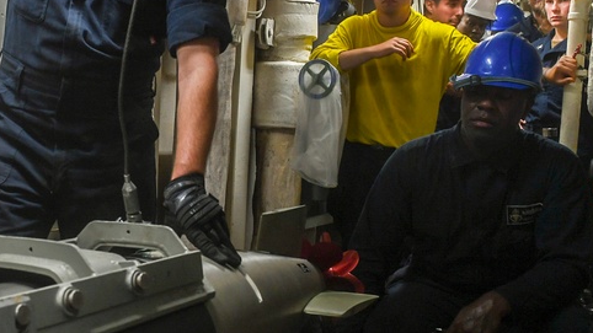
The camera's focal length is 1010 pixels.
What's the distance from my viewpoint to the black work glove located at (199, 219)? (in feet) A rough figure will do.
about 6 ft

